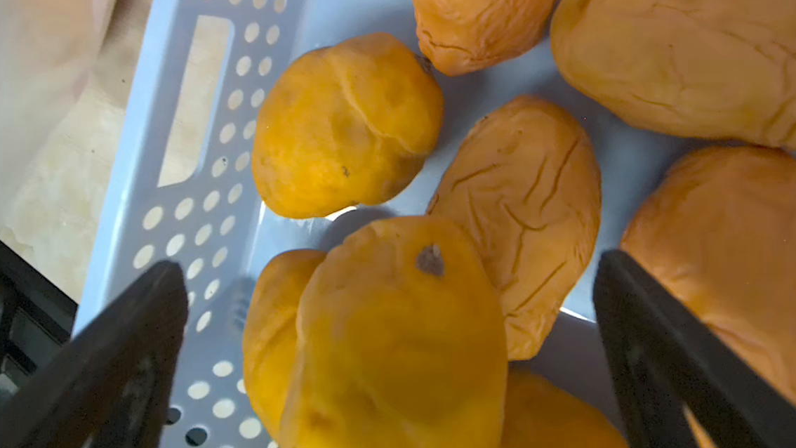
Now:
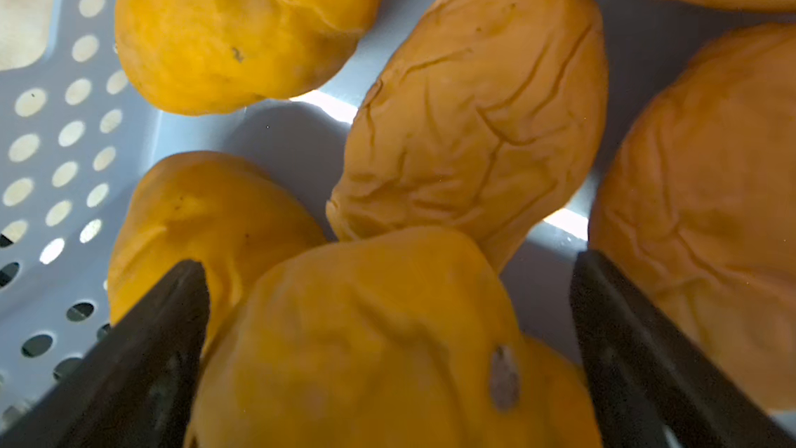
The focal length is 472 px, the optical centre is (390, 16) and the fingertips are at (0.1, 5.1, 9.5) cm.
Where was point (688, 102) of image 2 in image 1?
[663, 204]
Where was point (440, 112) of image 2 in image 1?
[480, 210]
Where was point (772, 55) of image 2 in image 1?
[711, 170]
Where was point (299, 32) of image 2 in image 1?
[387, 155]
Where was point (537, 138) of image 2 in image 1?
[547, 225]
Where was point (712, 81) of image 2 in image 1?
[677, 188]
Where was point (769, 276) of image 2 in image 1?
[723, 325]
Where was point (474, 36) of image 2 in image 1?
[496, 155]
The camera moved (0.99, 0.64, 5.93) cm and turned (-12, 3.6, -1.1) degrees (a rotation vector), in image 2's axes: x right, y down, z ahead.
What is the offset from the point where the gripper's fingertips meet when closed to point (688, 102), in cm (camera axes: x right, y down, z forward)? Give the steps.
In image 1: (663, 204)
Lens distortion: small
Corrected for the turn = (663, 204) rotated by (12, -3.6, 1.1) degrees = (608, 97)
Shift in x = 608 - 688 = -80 px
Pixels from centre = 608 - 390 = 218 px
Depth = (focal length · move right - pixels from centre · move ahead) / shift = (472 · 0.99 - 218 · 5.93) / (-80) = (467.28 - 1292.74) / (-80) = -825.46 / (-80) = 10.3 cm
Right of the camera = (x - centre x) · depth / focal length = (688 - 390) · 10.3 / 472 = 6.5 cm
Down from the camera = (y - centre y) · depth / focal length = (102 - 16) · 10.3 / 472 = 1.9 cm
From the fingertips = (right, down, depth) - fingertips = (6.5, 1.9, 10.3) - (0.1, 5.1, 9.5) = (6.4, -3.2, 0.8) cm
Would the fingertips close on that exact spot? no
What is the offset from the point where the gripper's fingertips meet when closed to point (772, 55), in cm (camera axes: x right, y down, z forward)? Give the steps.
In image 1: (711, 170)
Lens distortion: small
Corrected for the turn = (711, 170) rotated by (12, -3.6, 1.1) degrees = (655, 68)
Shift in x = 655 - 772 = -117 px
Pixels from centre = 655 - 390 = 265 px
Depth = (focal length · move right - pixels from centre · move ahead) / shift = (472 · 0.99 - 265 · 5.93) / (-117) = (467.28 - 1571.45) / (-117) = -1104.17 / (-117) = 9.4 cm
Right of the camera = (x - centre x) · depth / focal length = (772 - 390) · 9.4 / 472 = 7.6 cm
Down from the camera = (y - centre y) · depth / focal length = (55 - 16) · 9.4 / 472 = 0.8 cm
From the fingertips = (right, down, depth) - fingertips = (7.6, 0.8, 9.4) - (0.1, 5.1, 9.5) = (7.5, -4.3, -0.1) cm
Would the fingertips close on that exact spot? no
